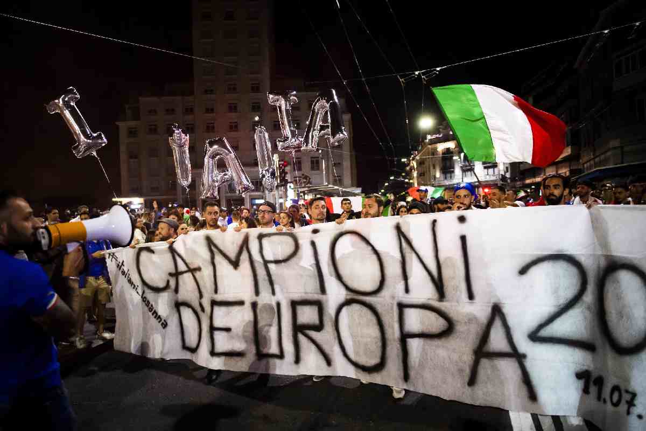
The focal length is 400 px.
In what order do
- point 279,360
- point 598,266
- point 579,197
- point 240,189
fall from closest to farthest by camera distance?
1. point 598,266
2. point 279,360
3. point 579,197
4. point 240,189

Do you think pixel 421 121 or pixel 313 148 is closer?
pixel 313 148

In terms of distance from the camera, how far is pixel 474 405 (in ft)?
11.5

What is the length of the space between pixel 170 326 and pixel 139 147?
5503 cm

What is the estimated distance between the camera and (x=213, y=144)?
329 inches

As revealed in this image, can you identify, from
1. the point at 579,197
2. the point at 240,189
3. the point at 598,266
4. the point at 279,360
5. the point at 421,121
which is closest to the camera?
the point at 598,266

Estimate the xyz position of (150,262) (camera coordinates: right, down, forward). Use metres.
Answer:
(-2.07, 0.57, 4.74)

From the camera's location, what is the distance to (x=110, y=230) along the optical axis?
98.0 inches

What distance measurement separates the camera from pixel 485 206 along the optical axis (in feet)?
32.6

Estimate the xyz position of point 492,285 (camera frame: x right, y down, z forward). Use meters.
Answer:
(1.34, 0.55, 3.12)

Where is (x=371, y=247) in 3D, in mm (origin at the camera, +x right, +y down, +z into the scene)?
(448, 298, 3678)

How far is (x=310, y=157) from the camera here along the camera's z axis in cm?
5109

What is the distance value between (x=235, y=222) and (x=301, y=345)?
5.87m

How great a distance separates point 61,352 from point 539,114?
22.5 ft

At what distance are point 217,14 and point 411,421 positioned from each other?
2178 inches

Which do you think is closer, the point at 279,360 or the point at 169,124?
the point at 279,360

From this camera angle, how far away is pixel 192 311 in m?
4.44

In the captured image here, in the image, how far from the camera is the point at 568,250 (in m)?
2.89

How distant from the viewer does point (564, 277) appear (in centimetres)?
289

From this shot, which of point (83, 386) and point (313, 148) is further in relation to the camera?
point (313, 148)

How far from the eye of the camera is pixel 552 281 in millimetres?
2922

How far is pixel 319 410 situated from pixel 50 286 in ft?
8.21

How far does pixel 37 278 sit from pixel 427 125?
41660 mm
